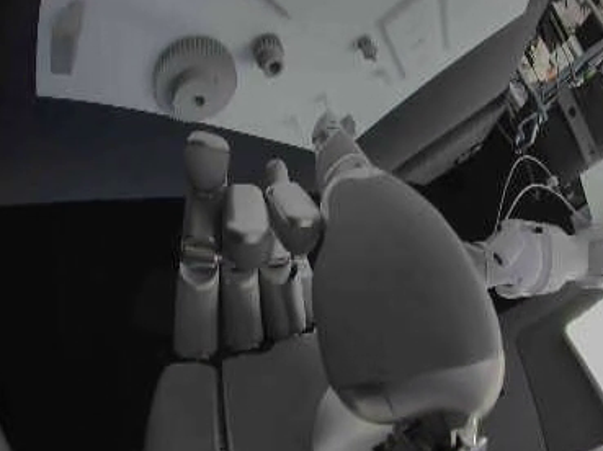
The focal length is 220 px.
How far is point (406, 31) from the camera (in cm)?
18.5
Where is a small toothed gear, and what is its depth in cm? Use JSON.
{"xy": [193, 75], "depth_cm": 11.2}
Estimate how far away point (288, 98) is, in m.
0.209
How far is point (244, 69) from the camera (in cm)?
15.2
